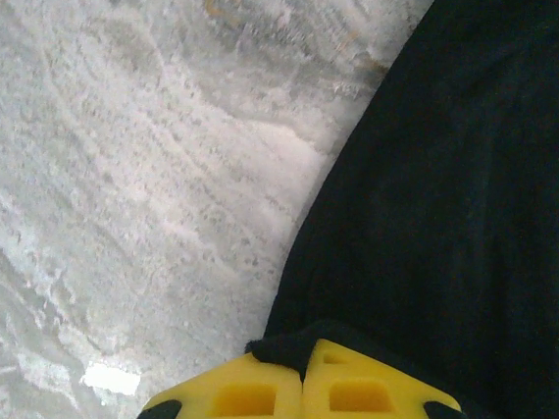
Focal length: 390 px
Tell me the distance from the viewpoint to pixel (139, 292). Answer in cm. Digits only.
16.4
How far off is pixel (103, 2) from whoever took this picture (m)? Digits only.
0.158
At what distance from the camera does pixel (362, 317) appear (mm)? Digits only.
175
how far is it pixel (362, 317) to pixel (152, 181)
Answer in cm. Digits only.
11.1
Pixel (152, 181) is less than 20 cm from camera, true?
Yes.
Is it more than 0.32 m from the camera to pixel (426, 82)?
No.
